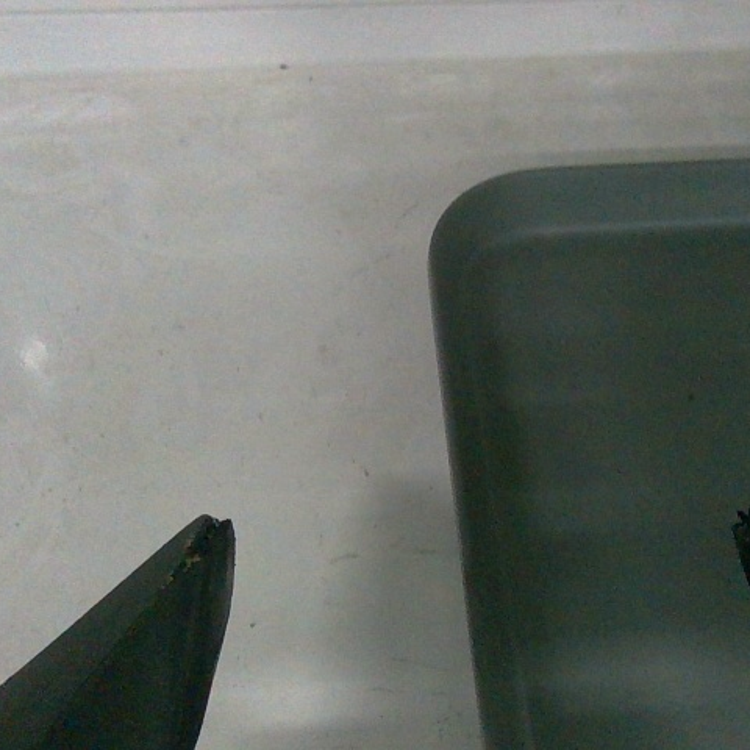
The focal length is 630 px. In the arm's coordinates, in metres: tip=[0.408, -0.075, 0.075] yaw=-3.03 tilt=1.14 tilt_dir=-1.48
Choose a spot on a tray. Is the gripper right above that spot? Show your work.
Tray: pixel (674, 342)
Where the gripper would land: (468, 565)
Error right in the picture ≈ 0.066 m
Error up in the picture ≈ 0.074 m
Picture right, in the arm's axes = (cos(yaw), sin(yaw)) = (cos(-3.03), sin(-3.03)) = (-0.994, -0.111)
Picture up, in the arm's axes = (-sin(yaw), cos(yaw)) = (0.111, -0.994)
Move = error right × picture right + error up × picture up = 0.066 × (-0.994, -0.111) + 0.074 × (0.111, -0.994) = (-0.057, -0.081) m
Target = tip + move = (0.408, -0.075) + (-0.057, -0.081) = (0.351, -0.156) m
Length of the move = √((-0.057)² + (-0.081)²) = 0.099 m
Lined up (within 0.02 m)? 0.099 ≥ 0.02, so no
